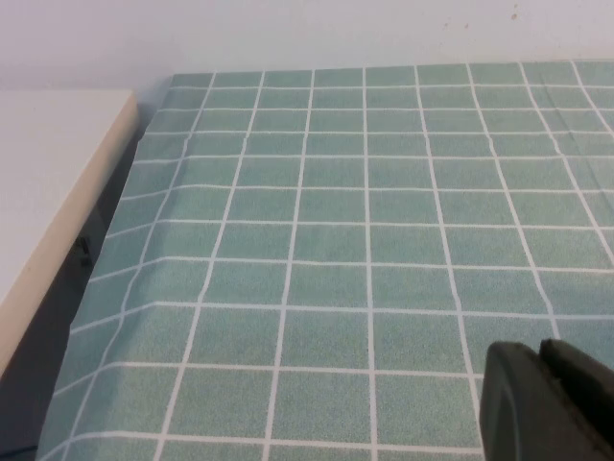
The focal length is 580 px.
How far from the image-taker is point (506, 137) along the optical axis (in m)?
0.563

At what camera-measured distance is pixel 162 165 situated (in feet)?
1.792

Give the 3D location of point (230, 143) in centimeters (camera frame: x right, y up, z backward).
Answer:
(-7.7, 9.0, -56.8)

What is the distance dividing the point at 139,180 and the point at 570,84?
46.3 cm

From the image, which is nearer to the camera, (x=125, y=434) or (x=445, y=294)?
(x=125, y=434)

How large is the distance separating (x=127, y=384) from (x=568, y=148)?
1.427ft

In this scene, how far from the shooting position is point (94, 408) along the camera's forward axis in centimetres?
33.8

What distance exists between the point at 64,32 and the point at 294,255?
0.419 meters

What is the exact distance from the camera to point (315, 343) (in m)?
0.368

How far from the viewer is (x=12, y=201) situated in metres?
0.512

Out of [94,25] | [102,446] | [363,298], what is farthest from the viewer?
[94,25]

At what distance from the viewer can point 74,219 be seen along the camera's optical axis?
52.5 centimetres

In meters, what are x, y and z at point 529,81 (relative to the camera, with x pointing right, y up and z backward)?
(0.240, 0.170, -0.646)

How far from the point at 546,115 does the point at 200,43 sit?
382 mm

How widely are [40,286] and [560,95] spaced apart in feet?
1.756

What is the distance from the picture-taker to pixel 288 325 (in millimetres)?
380

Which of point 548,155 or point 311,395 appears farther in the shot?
point 548,155

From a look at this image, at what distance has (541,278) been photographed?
418 millimetres

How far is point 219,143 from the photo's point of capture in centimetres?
56.9

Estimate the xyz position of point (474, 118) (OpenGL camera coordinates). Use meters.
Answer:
(0.165, 0.118, -0.590)

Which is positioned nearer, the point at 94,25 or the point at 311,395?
the point at 311,395

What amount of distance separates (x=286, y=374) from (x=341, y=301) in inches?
2.79

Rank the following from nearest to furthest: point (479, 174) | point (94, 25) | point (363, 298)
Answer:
1. point (363, 298)
2. point (479, 174)
3. point (94, 25)
